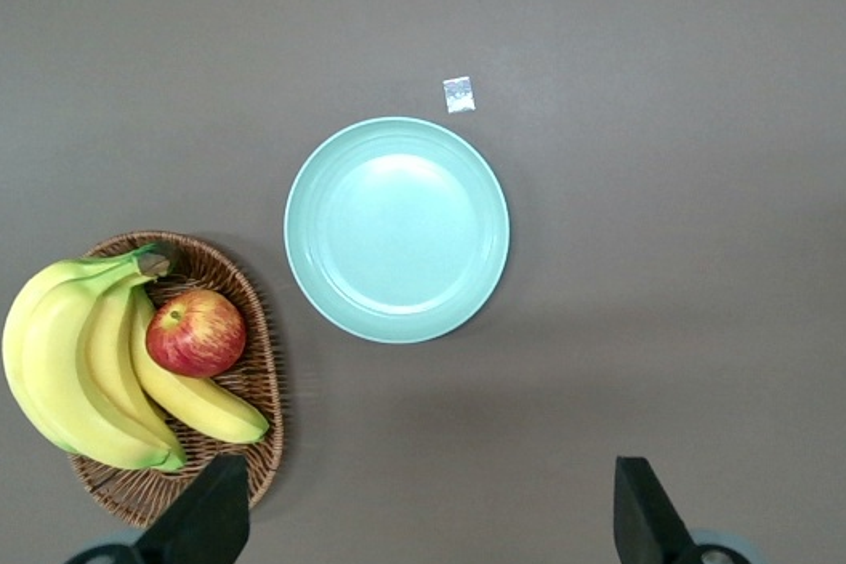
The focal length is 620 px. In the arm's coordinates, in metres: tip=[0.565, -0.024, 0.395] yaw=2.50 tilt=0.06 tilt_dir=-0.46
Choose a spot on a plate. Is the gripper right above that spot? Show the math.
Plate: pixel (396, 231)
Going straight down, the gripper lands at: (486, 262)
Offset right in the image: about -0.080 m
Offset up in the image: about 0.027 m
Image right, in the arm's axes = (cos(yaw), sin(yaw)) = (cos(2.50), sin(2.50)) = (-0.801, 0.598)
Image up, in the arm's axes = (-sin(yaw), cos(yaw)) = (-0.598, -0.801)
Move = offset right * image right + offset up * image up = -0.080 * (-0.801, 0.598) + 0.027 * (-0.598, -0.801) = (0.048, -0.069) m
New position = tip + move = (0.565, -0.024) + (0.048, -0.069) = (0.613, -0.093) m
Distance to move = sqrt(0.048^2 + (-0.069)^2) = 0.084 m
Lined up (within 0.02 m)? 0.084 >= 0.02, so no
